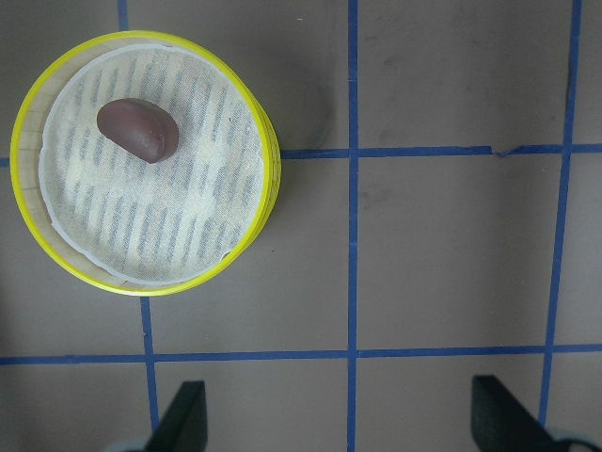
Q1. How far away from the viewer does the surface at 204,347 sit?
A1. Roughly 0.517 m.

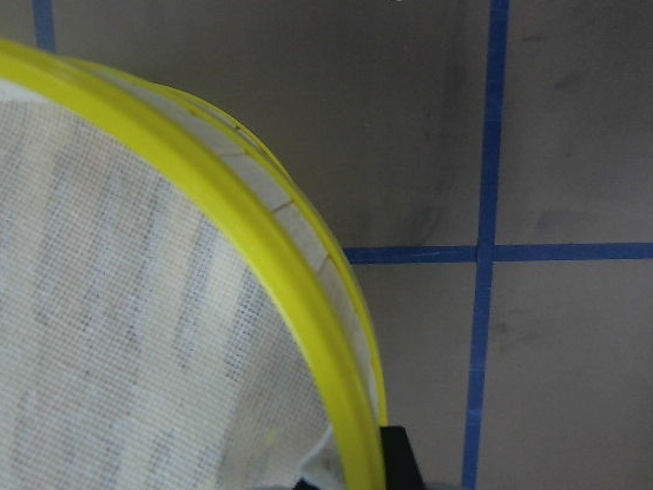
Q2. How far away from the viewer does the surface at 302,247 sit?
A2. Roughly 0.116 m.

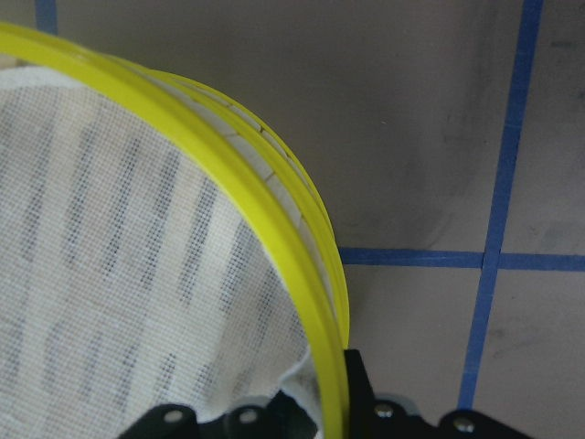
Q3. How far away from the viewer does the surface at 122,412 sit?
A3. Roughly 0.149 m.

